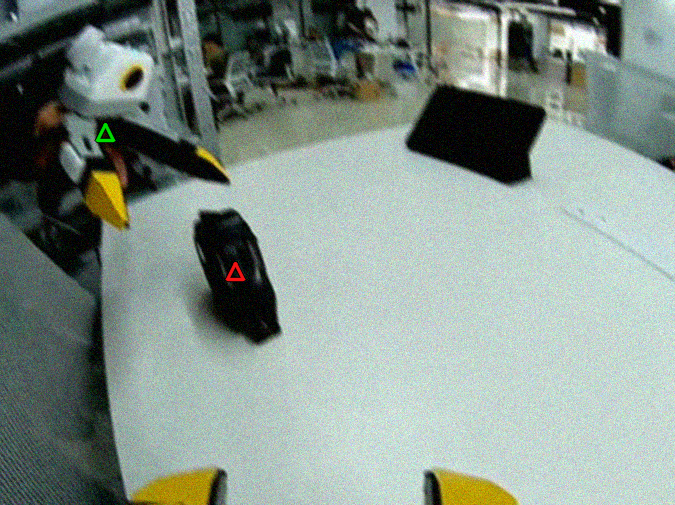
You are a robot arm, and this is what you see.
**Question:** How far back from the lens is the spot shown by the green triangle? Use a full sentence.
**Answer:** The spot shown by the green triangle sits 0.300 metres from the camera.

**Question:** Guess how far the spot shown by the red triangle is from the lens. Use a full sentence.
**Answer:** Relative to the camera, the spot shown by the red triangle sits at a depth of 0.299 metres.

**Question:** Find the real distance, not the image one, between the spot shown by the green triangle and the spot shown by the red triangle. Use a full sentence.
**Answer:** A string stretched from the spot shown by the green triangle to the spot shown by the red triangle would measure 0.192 metres.

